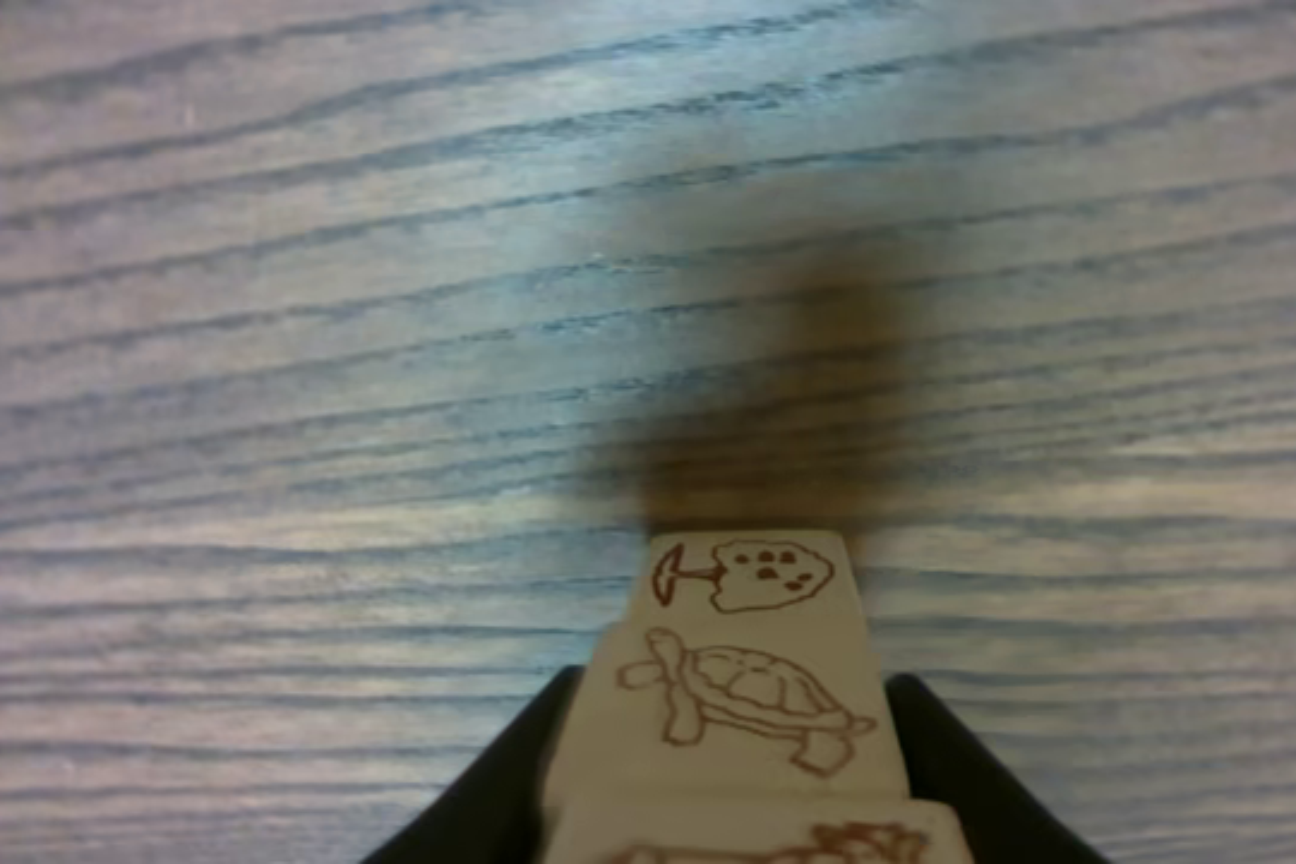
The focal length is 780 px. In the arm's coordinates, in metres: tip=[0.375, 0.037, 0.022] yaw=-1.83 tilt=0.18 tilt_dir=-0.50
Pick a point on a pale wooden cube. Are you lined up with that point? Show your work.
Pale wooden cube: at (613, 829)
Spot straight below the gripper: (750, 603)
Gap right in the image: about -0.012 m
Gap up in the image: about 0.013 m, after correcting for the viewing angle (in raw pixels, the point is below the landing spot)
Image right, in the arm's axes = (cos(yaw), sin(yaw)) = (cos(-1.83), sin(-1.83)) = (-0.256, -0.967)
Image up, in the arm's axes = (-sin(yaw), cos(yaw)) = (0.967, -0.256)
Move = gap right * image right + gap up * image up = -0.012 * (-0.256, -0.967) + 0.013 * (0.967, -0.256) = (0.016, 0.008) m
New position = tip + move = (0.375, 0.037) + (0.016, 0.008) = (0.391, 0.045) m
Length of the move = sqrt(0.016^2 + 0.008^2) = 0.018 m
Lined up (within 0.02 m)? 0.018 < 0.02, so yes
